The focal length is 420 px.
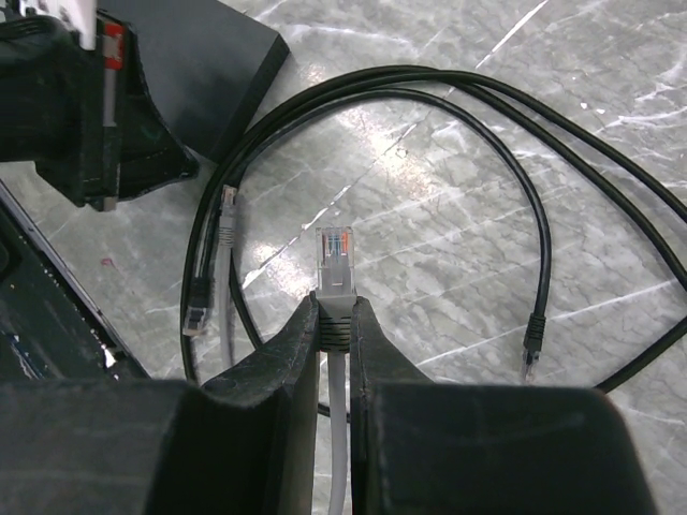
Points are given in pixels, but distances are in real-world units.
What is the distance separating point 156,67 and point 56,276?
188 millimetres

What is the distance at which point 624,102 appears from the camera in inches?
10.60

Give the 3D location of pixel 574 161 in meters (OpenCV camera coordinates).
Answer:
(0.144, -0.060, 0.270)

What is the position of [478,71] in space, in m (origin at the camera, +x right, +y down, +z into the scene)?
(0.086, -0.125, 0.286)

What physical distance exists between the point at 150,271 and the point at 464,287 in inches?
9.30

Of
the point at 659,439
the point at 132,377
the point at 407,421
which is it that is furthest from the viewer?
the point at 132,377

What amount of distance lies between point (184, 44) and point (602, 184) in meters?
0.301

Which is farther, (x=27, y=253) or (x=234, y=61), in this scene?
(x=27, y=253)

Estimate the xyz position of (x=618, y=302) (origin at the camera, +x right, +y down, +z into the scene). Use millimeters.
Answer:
(171, 30, 267)

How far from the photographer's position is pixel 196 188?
0.322 meters

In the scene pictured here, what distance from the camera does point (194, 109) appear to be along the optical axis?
11.77 inches

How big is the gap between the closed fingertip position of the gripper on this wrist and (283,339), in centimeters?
5.0

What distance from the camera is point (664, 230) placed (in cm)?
26.3

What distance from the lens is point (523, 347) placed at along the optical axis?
0.907 ft

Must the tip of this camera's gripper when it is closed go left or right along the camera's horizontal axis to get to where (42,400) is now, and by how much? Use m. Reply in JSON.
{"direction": "left", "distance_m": 0.019}

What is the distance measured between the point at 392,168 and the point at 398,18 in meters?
0.107

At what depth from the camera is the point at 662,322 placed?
10.31 inches

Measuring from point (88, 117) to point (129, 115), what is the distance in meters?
0.037

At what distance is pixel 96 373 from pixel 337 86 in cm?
29.0

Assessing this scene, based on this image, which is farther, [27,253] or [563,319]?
[27,253]

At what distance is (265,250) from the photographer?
31.0 cm

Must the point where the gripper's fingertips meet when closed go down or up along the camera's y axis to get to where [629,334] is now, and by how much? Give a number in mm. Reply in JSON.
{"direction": "down", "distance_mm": 32}

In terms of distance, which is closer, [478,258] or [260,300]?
[478,258]

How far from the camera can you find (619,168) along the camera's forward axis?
26.9 cm

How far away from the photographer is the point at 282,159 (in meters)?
0.310

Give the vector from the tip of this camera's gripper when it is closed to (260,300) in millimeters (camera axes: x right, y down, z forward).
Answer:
(-62, 15, 161)

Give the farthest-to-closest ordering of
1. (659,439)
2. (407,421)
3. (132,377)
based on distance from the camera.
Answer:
(132,377) → (659,439) → (407,421)
